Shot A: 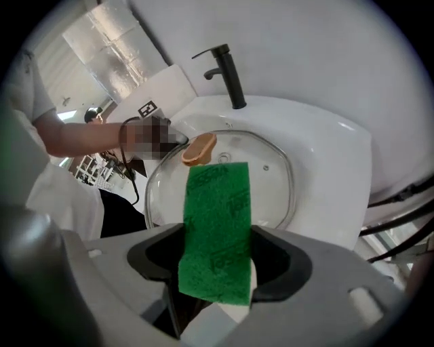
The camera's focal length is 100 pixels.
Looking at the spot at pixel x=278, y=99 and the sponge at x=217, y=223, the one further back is the spot at pixel x=278, y=99.
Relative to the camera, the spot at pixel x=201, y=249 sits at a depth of 0.091 meters.
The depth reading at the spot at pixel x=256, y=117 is 0.225 meters.
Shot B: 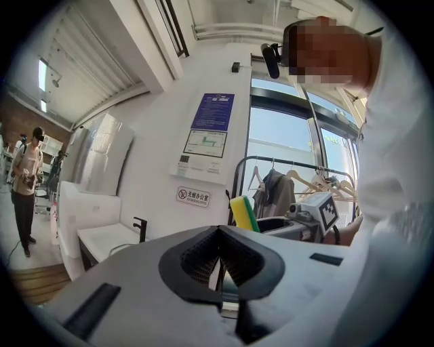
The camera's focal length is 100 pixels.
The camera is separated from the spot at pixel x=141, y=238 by 0.569 meters.
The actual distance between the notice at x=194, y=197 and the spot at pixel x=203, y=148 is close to 0.362 meters.
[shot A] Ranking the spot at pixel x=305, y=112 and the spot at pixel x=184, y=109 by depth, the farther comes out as the spot at pixel x=184, y=109.
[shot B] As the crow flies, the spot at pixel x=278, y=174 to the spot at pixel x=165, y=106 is 1.276 meters.
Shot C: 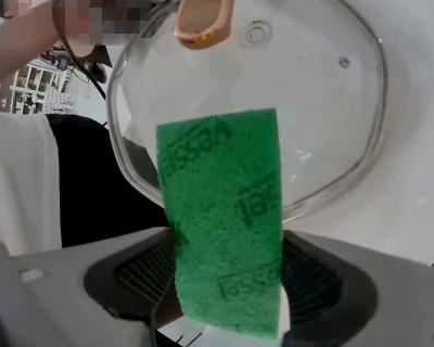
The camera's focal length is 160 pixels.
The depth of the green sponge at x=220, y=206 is 0.081 meters.
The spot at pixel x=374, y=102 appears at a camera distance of 0.149 meters.
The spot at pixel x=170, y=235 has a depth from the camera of 0.086 meters.
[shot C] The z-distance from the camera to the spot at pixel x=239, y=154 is 0.076 meters.
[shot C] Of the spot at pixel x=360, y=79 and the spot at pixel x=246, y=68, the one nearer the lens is the spot at pixel x=360, y=79.
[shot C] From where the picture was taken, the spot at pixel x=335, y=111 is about 0.179 meters away.
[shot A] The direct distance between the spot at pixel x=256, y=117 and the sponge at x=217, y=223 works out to 0.247 meters.
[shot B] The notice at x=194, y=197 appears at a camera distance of 0.700 meters.
